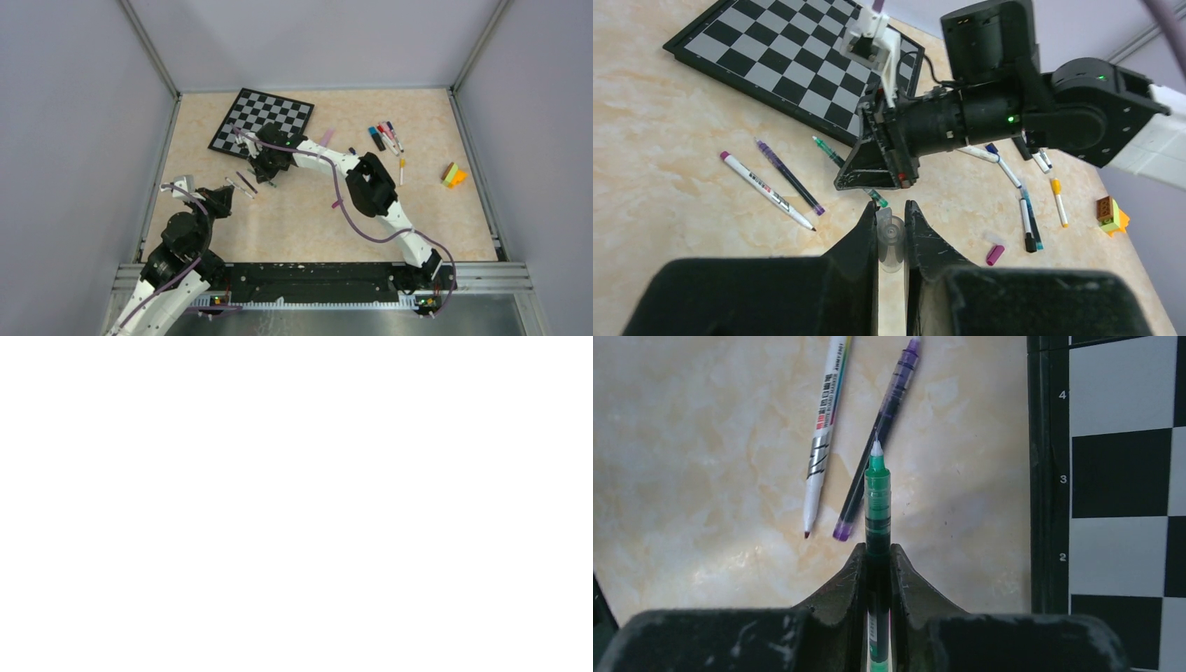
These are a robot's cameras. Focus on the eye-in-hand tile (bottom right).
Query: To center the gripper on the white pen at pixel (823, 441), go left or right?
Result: The white pen at pixel (823, 441)? left.
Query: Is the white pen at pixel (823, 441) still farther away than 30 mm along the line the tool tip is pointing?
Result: Yes
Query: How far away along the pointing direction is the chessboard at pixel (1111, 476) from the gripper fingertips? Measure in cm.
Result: Something like 1.0 cm.
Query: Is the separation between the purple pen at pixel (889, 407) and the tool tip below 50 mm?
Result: No
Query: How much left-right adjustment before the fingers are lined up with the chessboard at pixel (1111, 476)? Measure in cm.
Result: Roughly 9.7 cm to the right for the chessboard at pixel (1111, 476).
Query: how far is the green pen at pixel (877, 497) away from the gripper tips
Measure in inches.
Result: 1.9 in from the fingertips.
